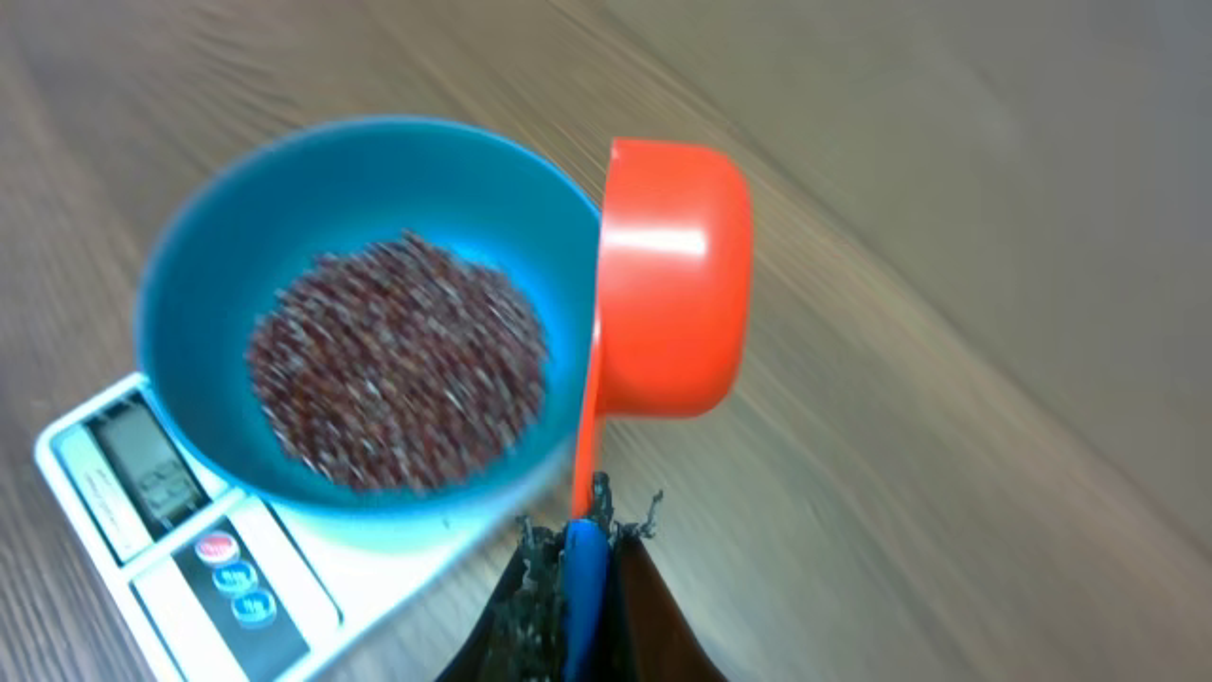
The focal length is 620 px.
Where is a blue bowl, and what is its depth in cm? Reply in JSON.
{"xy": [368, 179], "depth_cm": 27.0}
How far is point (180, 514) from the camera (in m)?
0.248
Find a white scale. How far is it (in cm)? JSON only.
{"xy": [250, 584], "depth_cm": 24.0}
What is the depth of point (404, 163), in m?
0.269
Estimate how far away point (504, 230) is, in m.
0.286
